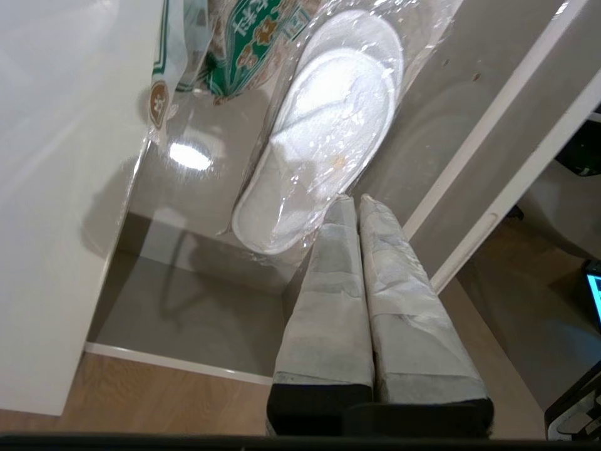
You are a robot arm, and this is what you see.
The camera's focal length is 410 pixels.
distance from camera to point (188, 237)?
0.553 metres
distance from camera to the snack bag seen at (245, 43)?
0.320 metres
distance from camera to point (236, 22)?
0.303 metres
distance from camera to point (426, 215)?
0.375 metres
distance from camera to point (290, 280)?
0.605 metres
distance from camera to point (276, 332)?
0.553 metres
